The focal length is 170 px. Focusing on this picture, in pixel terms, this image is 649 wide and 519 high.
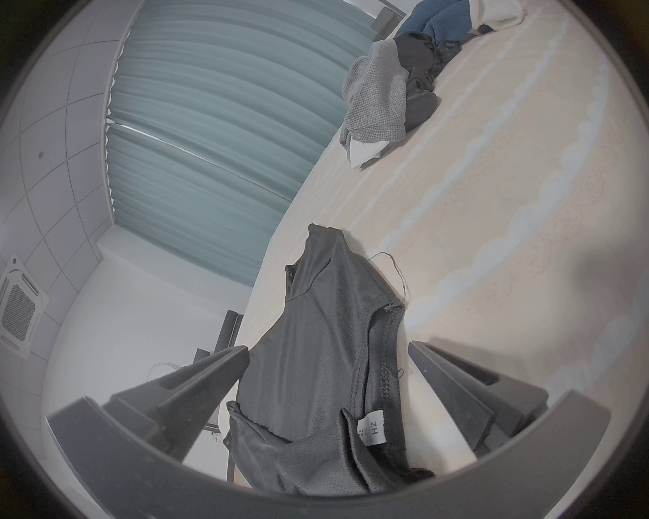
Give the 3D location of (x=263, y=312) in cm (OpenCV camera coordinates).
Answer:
(-19.8, 17.3, 54.8)

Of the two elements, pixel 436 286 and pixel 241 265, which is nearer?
pixel 436 286

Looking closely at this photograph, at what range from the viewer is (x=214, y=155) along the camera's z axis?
1315 mm

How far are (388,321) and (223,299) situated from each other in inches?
107.49

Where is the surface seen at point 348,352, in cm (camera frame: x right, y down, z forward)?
(2.1, 8.0, 13.9)

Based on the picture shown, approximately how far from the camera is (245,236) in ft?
6.533

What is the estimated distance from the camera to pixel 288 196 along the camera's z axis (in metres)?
1.619

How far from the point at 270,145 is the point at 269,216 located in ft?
2.385

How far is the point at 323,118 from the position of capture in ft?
3.710

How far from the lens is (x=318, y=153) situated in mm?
1330

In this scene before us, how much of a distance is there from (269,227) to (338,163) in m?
1.556

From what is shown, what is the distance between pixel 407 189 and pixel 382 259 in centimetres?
8.2

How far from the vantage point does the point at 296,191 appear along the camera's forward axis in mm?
1584

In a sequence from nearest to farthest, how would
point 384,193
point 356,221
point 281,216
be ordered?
point 384,193 < point 356,221 < point 281,216

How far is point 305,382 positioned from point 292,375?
0.041m

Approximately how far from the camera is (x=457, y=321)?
82 mm

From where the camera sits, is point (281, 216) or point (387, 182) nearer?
point (387, 182)

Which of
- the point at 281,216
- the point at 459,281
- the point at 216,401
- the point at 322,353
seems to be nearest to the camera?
the point at 216,401

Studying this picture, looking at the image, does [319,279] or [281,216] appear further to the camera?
[281,216]

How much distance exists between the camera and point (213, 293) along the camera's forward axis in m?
2.286

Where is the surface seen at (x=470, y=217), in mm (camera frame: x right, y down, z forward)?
(99, -29, 96)

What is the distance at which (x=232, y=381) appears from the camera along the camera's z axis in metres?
0.070

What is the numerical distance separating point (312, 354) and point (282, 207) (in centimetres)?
171.3
